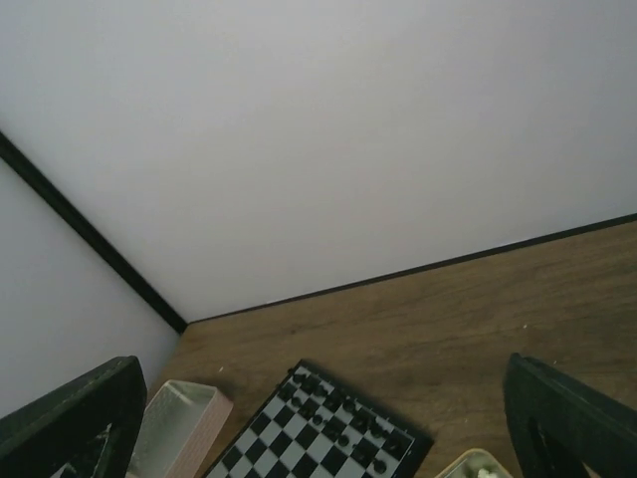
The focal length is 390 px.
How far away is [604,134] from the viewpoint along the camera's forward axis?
1.847ft

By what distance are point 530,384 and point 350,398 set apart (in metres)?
0.534

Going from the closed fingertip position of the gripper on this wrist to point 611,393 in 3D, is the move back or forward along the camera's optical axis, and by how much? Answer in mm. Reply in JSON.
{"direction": "forward", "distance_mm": 330}

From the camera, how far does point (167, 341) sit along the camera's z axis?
106.1 cm

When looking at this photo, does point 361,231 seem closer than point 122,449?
No

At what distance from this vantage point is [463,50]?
53.7 centimetres

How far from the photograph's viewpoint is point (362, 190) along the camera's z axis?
0.710m

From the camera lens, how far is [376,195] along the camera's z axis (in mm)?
710

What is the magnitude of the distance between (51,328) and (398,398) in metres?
0.736

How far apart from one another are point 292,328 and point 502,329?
1.342 feet

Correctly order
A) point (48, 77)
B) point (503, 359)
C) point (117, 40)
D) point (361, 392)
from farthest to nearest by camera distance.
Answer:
1. point (48, 77)
2. point (117, 40)
3. point (361, 392)
4. point (503, 359)

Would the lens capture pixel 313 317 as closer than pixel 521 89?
No

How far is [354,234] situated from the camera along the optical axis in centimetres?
77.6

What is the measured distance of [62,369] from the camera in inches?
32.19

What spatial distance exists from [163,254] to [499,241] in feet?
2.439

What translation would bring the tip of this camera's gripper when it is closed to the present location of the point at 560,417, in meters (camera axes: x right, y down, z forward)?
(0.045, 0.000, -0.022)

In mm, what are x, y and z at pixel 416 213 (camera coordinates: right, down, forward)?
(184, -47, 715)

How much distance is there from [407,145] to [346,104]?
12.1 cm

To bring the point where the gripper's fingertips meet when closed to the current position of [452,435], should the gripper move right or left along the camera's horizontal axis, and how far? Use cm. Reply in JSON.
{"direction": "right", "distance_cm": 16.7}

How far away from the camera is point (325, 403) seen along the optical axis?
1.932 feet

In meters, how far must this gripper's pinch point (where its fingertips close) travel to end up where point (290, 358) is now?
0.674

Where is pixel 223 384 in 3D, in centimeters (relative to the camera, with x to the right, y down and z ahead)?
(-18.7, 29.3, 77.7)

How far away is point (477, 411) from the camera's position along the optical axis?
48.5 centimetres

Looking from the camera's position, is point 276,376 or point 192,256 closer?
point 276,376

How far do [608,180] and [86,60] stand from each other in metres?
0.892

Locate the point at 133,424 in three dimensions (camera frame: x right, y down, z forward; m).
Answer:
(-0.043, 0.044, 0.091)

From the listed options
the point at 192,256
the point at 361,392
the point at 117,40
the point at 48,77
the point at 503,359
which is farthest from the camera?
the point at 192,256
